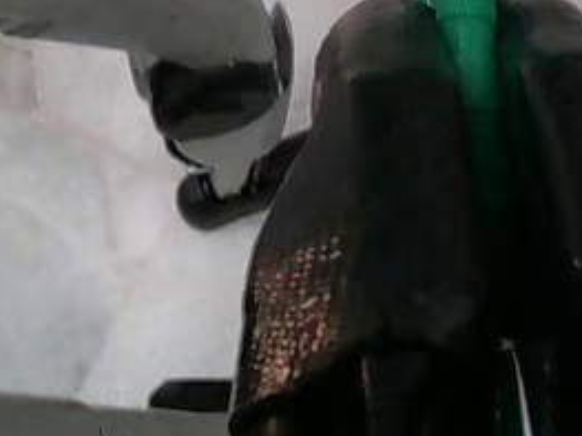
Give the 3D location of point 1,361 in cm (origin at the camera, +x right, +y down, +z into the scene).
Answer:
(-28.3, 13.8, 94.1)

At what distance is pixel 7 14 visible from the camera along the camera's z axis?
36.6 cm

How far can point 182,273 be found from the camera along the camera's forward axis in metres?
0.92

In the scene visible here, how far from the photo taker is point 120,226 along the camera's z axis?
0.94 metres

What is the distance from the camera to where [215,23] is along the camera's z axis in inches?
17.79

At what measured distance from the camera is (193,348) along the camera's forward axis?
894mm

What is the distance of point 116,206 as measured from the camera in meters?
0.95

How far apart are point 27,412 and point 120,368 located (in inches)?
24.33

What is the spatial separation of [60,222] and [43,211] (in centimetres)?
2.5

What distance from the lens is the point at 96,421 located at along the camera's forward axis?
31.9 centimetres

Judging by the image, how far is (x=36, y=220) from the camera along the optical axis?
969mm

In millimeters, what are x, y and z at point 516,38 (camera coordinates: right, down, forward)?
(20, -16, 76)

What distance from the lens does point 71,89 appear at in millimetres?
997

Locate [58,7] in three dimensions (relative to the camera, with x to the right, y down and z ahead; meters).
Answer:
(-0.095, -0.087, 0.371)
